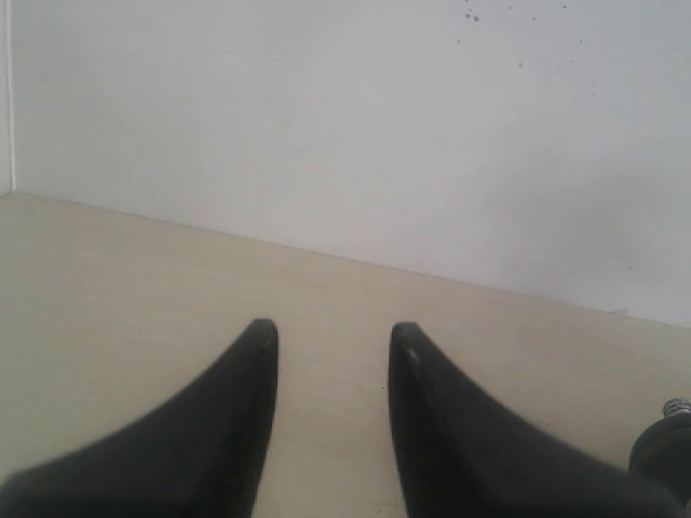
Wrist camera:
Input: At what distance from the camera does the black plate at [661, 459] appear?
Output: 36.7cm from the camera.
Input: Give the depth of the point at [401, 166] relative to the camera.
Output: Maybe 67.8cm.
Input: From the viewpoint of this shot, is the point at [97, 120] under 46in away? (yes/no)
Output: yes
